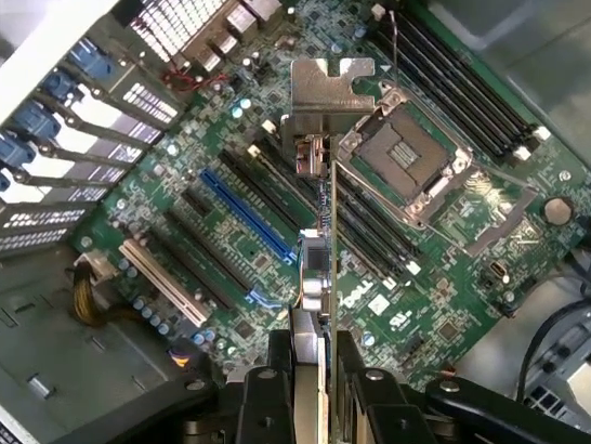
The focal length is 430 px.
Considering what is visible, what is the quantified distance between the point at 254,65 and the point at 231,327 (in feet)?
0.66

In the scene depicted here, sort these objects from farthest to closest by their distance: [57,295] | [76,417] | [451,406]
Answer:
[57,295] > [76,417] > [451,406]

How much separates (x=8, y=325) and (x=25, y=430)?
0.06 metres

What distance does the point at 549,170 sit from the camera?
0.33 meters

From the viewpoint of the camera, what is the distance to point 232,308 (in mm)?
325

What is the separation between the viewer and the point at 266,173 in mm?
326

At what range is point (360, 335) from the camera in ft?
1.09

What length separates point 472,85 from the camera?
1.055ft

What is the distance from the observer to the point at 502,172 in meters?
0.33

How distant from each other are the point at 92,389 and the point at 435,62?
1.042 ft

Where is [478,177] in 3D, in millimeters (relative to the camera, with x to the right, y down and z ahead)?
(138, -34, 325)

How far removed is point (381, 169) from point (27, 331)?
0.26m

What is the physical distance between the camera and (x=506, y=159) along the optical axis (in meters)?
0.32

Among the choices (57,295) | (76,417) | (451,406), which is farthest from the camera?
(57,295)

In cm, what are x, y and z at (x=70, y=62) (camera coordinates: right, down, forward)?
(-11.0, -7.8, 20.1)

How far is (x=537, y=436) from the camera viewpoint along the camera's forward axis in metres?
0.08

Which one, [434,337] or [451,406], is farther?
[434,337]

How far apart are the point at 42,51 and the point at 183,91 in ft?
0.46

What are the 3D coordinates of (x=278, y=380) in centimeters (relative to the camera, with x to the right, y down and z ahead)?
(-0.4, 3.9, 10.4)

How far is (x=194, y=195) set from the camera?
0.32 metres

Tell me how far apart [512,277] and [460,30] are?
19.0 centimetres

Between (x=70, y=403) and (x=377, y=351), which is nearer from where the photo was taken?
(x=70, y=403)
